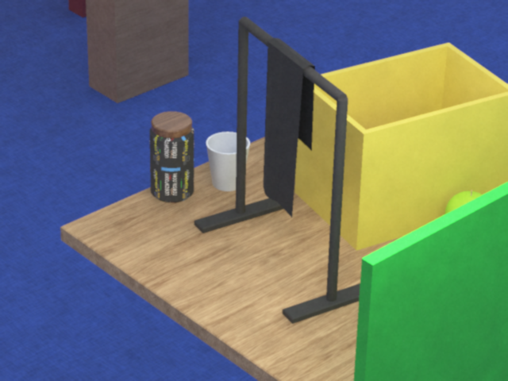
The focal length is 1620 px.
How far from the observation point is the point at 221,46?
5.148 meters

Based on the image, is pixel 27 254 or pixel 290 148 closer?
pixel 290 148

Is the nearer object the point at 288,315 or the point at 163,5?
the point at 288,315

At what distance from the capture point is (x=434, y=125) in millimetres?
2591

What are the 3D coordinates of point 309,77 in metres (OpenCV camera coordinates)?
(0.081, -0.166, 2.371)

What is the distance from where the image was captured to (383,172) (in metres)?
2.586

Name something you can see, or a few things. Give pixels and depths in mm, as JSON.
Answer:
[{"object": "jar", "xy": [171, 156], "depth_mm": 2697}]

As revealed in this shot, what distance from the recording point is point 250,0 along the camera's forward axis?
5.439 metres

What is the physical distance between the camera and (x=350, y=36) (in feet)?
17.135

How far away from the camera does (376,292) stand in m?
2.111

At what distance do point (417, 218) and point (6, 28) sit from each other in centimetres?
282.5

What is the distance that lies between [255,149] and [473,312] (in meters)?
0.725

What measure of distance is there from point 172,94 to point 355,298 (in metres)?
2.441

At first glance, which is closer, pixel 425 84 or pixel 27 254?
pixel 425 84

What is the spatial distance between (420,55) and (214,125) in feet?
6.557

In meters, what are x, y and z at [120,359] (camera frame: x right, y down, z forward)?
(-0.313, 0.395, 3.783)

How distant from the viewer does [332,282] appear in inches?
97.64

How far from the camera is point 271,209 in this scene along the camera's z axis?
2.726m
